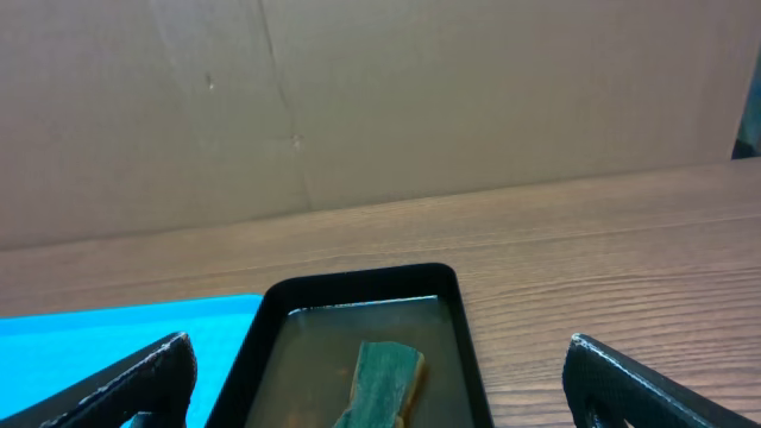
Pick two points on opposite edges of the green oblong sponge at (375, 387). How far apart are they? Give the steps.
True size ≈ 4.4 cm
Edges: (353, 380), (411, 400)
Size in the image = √((411 − 353)² + (400 − 380)²) = 61 px
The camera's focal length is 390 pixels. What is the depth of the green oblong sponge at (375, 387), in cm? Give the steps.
Distance from the camera = focal length × true size / size in the image = 390 × 4.4 / 61 = 28.1 cm
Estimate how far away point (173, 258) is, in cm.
57.1
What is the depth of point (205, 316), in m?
0.43
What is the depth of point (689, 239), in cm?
42.3
